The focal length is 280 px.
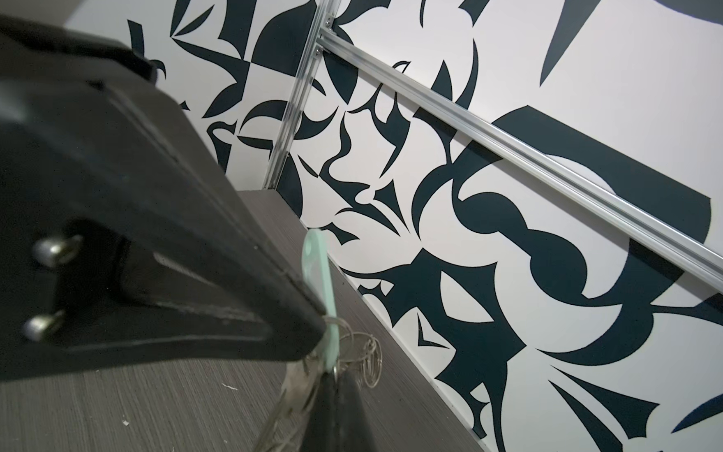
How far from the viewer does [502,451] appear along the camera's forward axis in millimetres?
521

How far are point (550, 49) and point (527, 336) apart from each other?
0.42 m

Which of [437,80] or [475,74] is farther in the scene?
[437,80]

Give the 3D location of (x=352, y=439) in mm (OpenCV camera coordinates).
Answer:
(-2, 46, 64)

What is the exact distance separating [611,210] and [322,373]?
456 mm

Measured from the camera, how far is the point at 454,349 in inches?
22.11

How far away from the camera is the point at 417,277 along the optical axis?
1.963ft

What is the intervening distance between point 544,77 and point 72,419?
0.73 m

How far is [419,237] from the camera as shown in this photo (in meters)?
0.59

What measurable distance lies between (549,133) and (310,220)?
555 mm

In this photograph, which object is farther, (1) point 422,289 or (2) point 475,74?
(1) point 422,289

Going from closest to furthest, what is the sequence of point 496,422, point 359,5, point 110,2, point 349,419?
point 349,419 → point 110,2 → point 496,422 → point 359,5

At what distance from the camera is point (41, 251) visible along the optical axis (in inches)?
2.00

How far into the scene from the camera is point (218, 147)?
2.226ft

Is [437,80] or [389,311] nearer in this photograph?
[437,80]

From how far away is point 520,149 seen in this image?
436 mm

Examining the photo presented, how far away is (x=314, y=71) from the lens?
70.9cm

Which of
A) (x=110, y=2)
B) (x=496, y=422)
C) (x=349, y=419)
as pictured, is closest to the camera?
(x=349, y=419)

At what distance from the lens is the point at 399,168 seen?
59.8cm

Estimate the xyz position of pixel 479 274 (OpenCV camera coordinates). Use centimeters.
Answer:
(21.1, 8.3, 52.4)

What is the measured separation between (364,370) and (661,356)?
0.39 metres

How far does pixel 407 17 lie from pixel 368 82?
0.13 metres

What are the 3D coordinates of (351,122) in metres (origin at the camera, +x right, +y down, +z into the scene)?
(-0.028, -0.232, 0.660)
